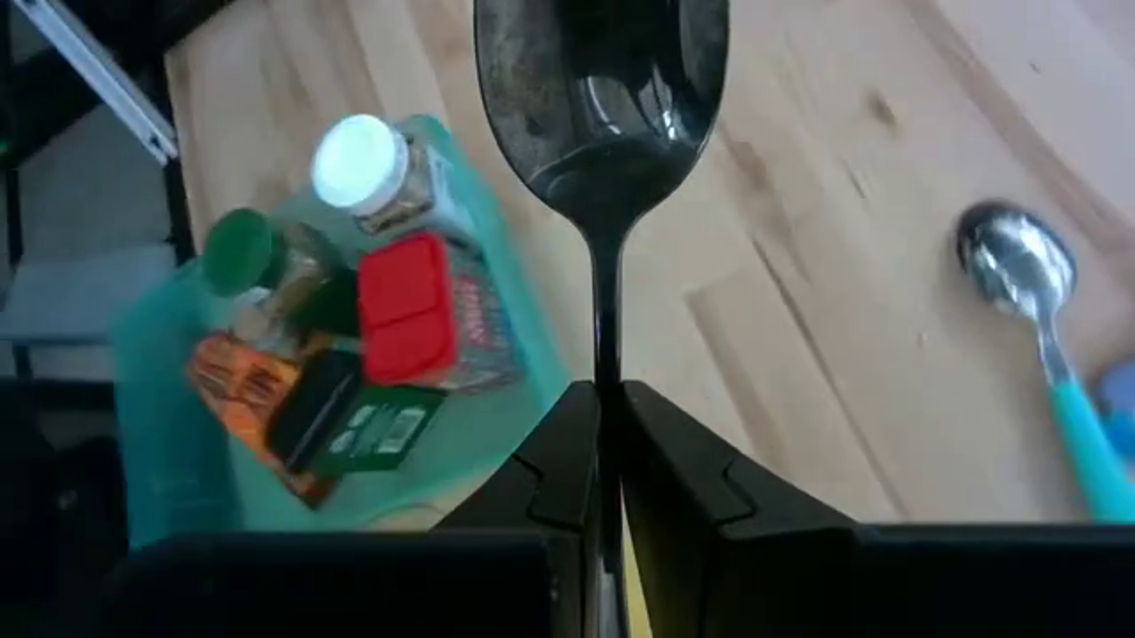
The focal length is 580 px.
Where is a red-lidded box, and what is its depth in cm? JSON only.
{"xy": [408, 311], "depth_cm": 26.3}
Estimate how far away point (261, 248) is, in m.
0.269
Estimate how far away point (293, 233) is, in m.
0.289
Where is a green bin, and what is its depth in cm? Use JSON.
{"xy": [160, 371], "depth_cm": 36.1}
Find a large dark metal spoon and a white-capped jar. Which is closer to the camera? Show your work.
Large dark metal spoon: pixel (603, 89), depth ~ 9.8 cm
White-capped jar: pixel (360, 160), depth ~ 25.6 cm
Depths: 9.8 < 25.6
Closer: large dark metal spoon
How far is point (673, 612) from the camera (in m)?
0.074
